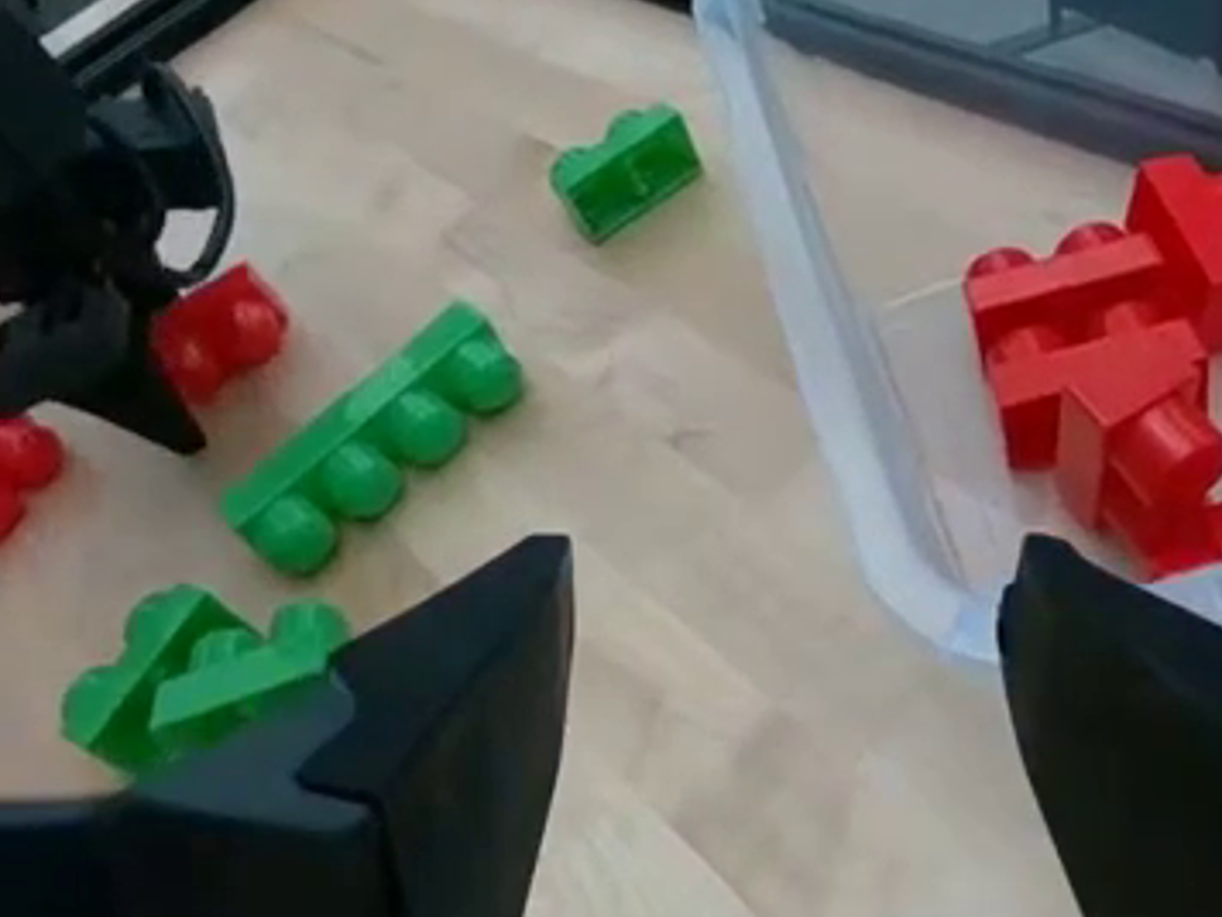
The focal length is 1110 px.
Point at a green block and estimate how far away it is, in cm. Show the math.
Location: (612, 176)
Endpoints: (568, 208), (684, 128)
Span in pixels = √((684 − 568)² + (208 − 128)²) = 141 px
Physical span ≈ 6.4 cm
Depth = focal length × physical span / span in pixels = 1110 × 6.4 / 141 = 50.4 cm
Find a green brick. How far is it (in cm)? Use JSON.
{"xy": [180, 616], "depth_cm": 38.9}
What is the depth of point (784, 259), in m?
0.24
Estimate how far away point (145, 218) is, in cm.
45.6
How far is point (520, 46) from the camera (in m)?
0.64
